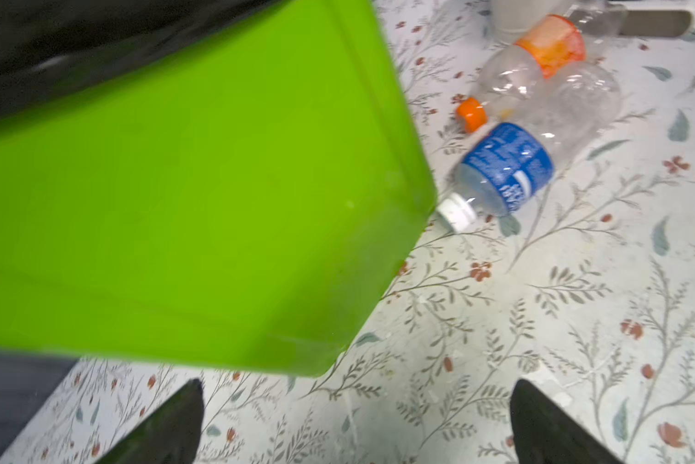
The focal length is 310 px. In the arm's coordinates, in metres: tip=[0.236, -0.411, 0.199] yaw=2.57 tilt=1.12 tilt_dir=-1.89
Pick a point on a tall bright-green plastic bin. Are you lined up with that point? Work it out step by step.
Tall bright-green plastic bin: pixel (180, 186)
Going straight down, the gripper lands at: (467, 426)
Gap right in the picture ≈ -0.067 m
Gap up in the picture ≈ 0.080 m
Picture right, in the arm's axes = (cos(yaw), sin(yaw)) = (cos(2.57), sin(2.57)) = (-0.841, 0.541)
Picture up, in the arm's axes = (-sin(yaw), cos(yaw)) = (-0.541, -0.841)
Move = gap right × picture right + gap up × picture up = -0.067 × (-0.841, 0.541) + 0.080 × (-0.541, -0.841) = (0.013, -0.104) m
New position = tip + move = (0.236, -0.411) + (0.013, -0.104) = (0.249, -0.515) m
Distance to move = √(0.013² + (-0.104)²) = 0.105 m
Lined up (within 0.02 m)? 0.105 ≥ 0.02, so no
